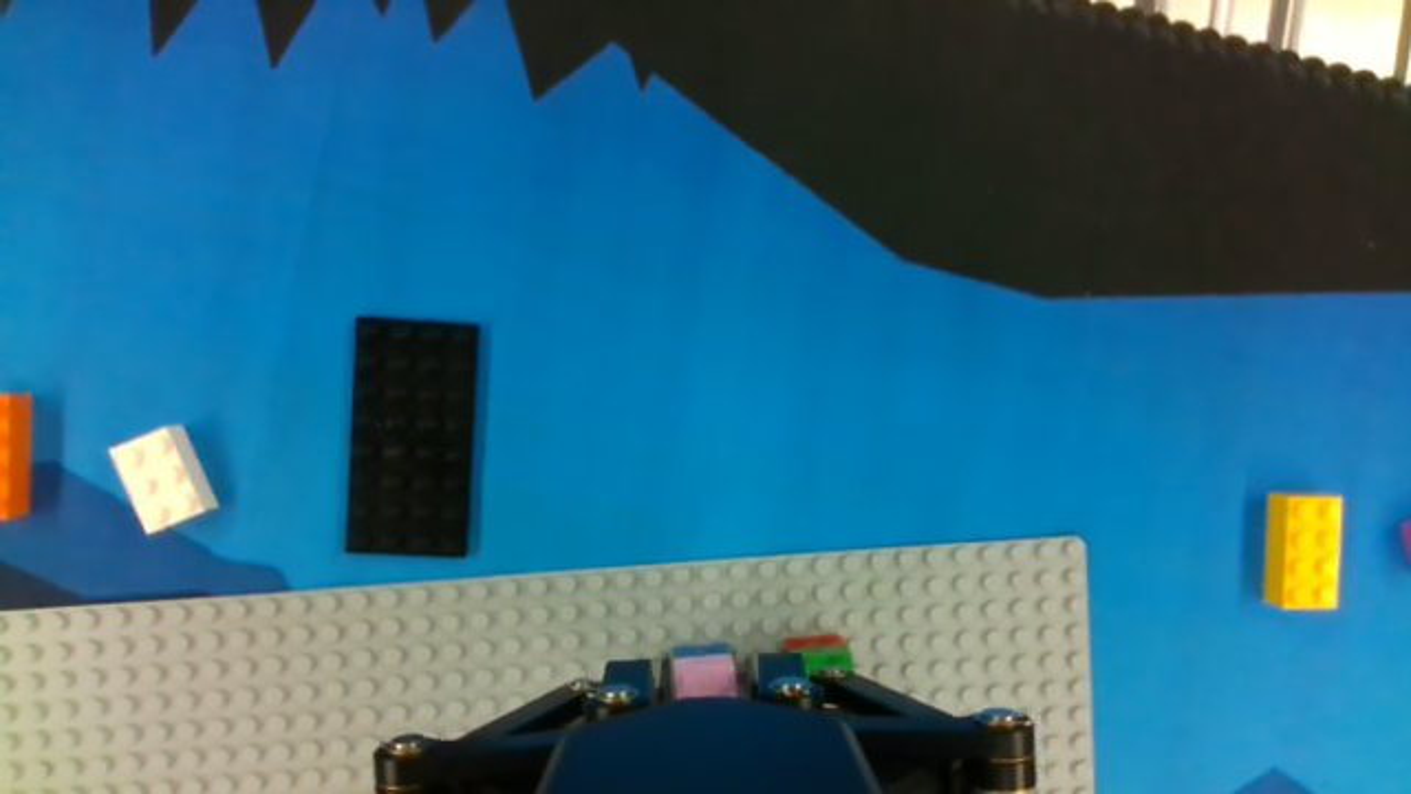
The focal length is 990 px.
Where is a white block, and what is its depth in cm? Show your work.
Location: (159, 466)
Edges: (145, 436), (182, 521)
Span in the image = √((182 − 145)² + (521 − 436)²) = 93 px
Real span ≈ 2.5 cm
Depth = focal length × real span / span in the image = 990 × 2.5 / 93 = 26.6 cm
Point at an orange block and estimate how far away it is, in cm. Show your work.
Location: (16, 404)
Edges: (16, 395), (16, 517)
Span in the image = 517 − 395 = 122 px
Real span ≈ 3.3 cm
Depth = focal length × real span / span in the image = 990 × 3.3 / 122 = 26.8 cm
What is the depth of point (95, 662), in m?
0.27
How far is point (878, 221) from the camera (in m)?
0.28
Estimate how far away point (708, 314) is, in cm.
28.1
